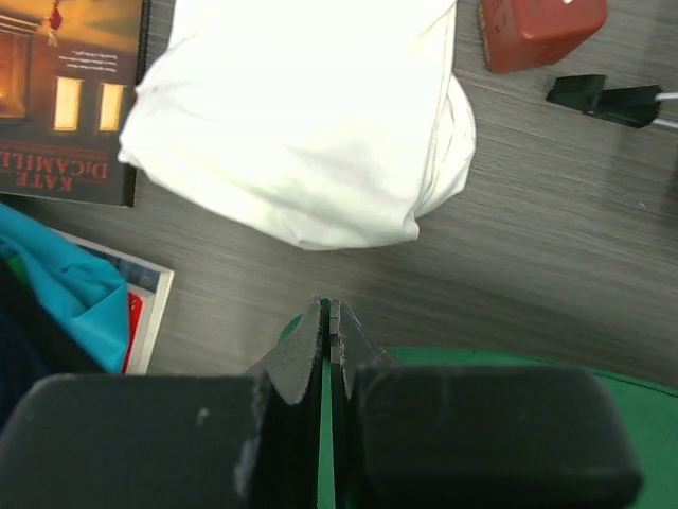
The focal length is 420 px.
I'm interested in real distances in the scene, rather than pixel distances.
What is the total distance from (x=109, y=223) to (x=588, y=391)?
37.3cm

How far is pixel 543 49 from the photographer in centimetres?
26.8

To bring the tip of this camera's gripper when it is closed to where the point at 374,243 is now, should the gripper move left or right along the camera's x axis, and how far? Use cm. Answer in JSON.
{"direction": "right", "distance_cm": 2.7}

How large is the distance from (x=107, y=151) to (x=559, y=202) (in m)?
0.349

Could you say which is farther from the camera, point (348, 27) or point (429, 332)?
point (429, 332)

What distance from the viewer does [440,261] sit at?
321 mm

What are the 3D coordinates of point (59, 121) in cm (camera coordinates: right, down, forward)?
(-21.8, -10.5, 32.0)

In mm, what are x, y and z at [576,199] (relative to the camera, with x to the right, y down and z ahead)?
(178, -43, 310)

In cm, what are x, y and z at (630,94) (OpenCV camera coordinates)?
(19.5, -10.9, 27.6)

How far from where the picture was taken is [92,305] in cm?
28.0

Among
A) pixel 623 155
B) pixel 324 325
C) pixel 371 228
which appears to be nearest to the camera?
pixel 324 325

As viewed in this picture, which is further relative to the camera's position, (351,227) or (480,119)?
(480,119)

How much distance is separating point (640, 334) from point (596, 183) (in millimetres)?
119

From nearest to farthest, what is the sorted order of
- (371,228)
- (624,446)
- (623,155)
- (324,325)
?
1. (624,446)
2. (324,325)
3. (371,228)
4. (623,155)

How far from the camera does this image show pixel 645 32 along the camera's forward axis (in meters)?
0.298

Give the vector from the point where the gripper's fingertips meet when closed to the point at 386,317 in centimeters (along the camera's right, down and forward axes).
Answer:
(4.0, 2.9, 17.7)

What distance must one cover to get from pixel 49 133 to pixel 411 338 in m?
0.325

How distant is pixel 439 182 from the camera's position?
0.303m

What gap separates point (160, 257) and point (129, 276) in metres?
0.029

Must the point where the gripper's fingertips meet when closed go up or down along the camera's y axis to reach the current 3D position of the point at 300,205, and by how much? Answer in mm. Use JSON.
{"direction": "up", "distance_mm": 54}

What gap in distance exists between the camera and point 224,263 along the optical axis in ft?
1.097

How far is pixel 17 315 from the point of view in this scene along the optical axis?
0.260m

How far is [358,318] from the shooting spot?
1.077 ft

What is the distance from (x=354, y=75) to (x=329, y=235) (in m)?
0.114

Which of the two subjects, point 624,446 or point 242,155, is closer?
point 624,446

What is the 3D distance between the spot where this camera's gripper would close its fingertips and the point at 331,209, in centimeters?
14.1

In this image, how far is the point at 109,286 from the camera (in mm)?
291
